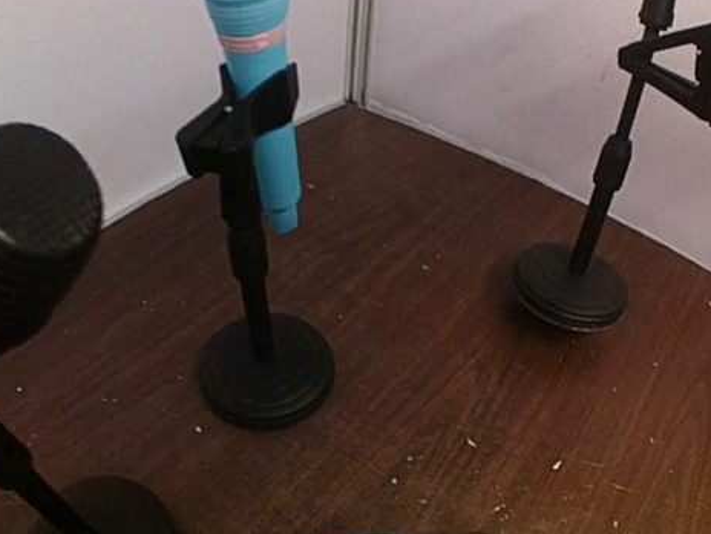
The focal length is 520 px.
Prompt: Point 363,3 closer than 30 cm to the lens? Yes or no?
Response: No.

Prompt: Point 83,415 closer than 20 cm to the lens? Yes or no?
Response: No.

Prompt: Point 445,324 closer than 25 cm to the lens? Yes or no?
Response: No.

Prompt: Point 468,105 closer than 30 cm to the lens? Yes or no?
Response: No.

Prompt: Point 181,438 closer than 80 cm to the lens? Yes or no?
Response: Yes.

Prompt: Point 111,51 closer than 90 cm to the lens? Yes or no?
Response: Yes.

